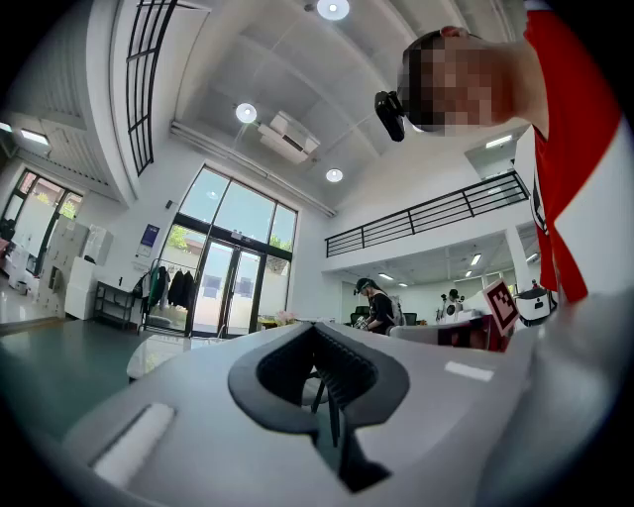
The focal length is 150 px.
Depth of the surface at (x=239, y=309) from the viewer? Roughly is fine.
Looks like 3.5 metres.
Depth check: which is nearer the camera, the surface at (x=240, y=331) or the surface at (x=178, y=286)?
Going with the surface at (x=178, y=286).
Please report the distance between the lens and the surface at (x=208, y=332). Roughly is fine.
2.8 metres from the camera.
